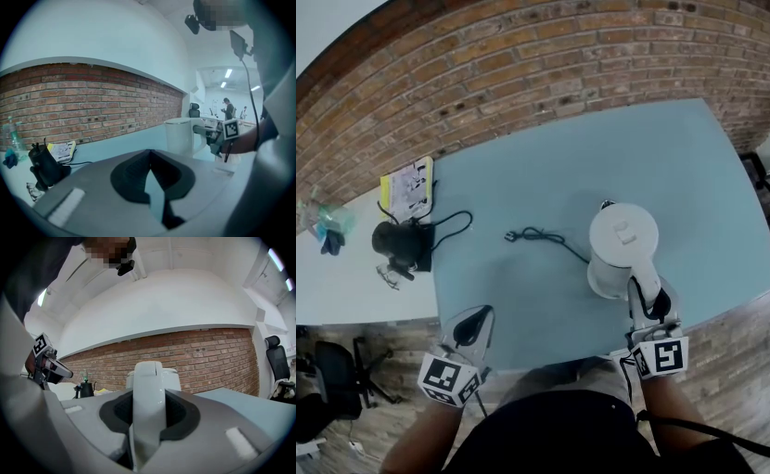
Please report the distance between the lens and the kettle near (179, 135). Give it in centimetres. Roughly is fine. Leave out the unit. Answer: 28
Depth of the point at (154, 89) from the viewer? Give it in centimetres. Roughly is fine. Leave out the unit. Answer: 94
Is the point at (149, 107) more distant from the camera than 180 cm? Write 1 for yes and 0 for no. Answer: 0
Which sits in front relative to the camera, the point at (198, 62) or the point at (84, 97)? Answer: point at (84, 97)
If you measured from the camera, would the point at (130, 63) or the point at (113, 110) be closer? Answer: point at (130, 63)
Give the depth of the point at (118, 117) relative to the camera. Give it in centimetres. Roughly is fine. Leave out the unit. Answer: 66
